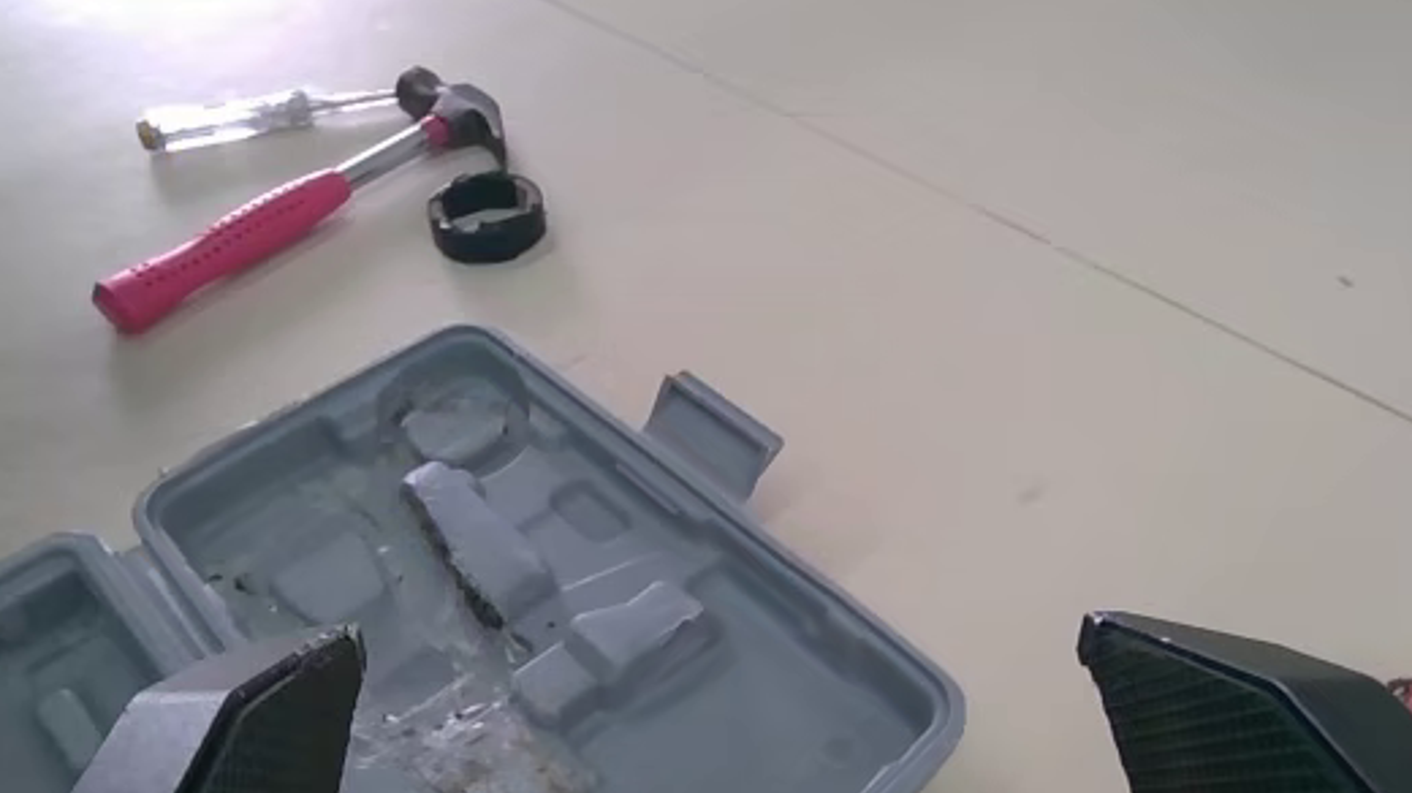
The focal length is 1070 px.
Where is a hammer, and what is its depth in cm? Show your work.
Pixel: (462, 118)
Edge pixels: (92, 294), (499, 105)
Span in the image = sqrt((499 - 92)^2 + (294 - 105)^2) = 449 px
Actual span ≈ 17.8 cm
Distance from the camera = focal length * actual span / span in the image = 1070 * 17.8 / 449 = 42.4 cm
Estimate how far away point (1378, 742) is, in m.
0.068
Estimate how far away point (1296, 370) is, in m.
0.340
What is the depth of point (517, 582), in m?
0.278
